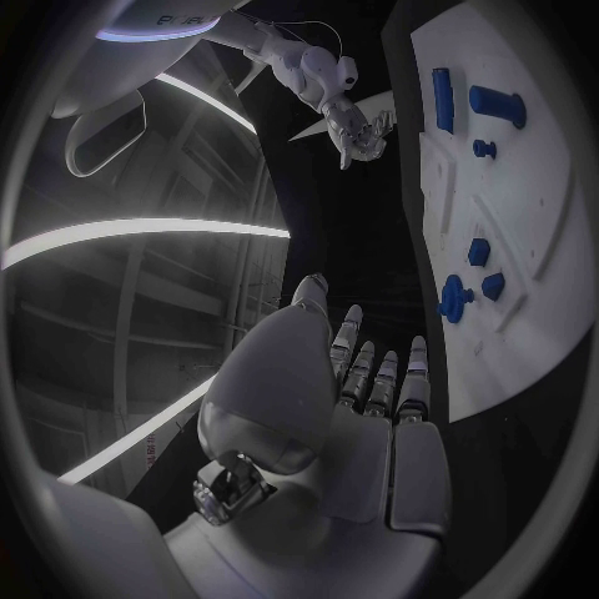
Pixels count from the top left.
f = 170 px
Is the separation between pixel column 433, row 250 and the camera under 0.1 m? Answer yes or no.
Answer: No.
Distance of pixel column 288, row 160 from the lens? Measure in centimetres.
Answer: Around 131.6 cm.
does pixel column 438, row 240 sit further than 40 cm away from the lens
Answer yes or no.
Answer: No.
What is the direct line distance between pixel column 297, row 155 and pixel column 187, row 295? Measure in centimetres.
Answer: Around 179.3 cm.
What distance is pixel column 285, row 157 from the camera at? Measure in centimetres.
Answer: Around 131.5 cm.
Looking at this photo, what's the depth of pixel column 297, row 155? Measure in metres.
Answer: Around 1.240 m.
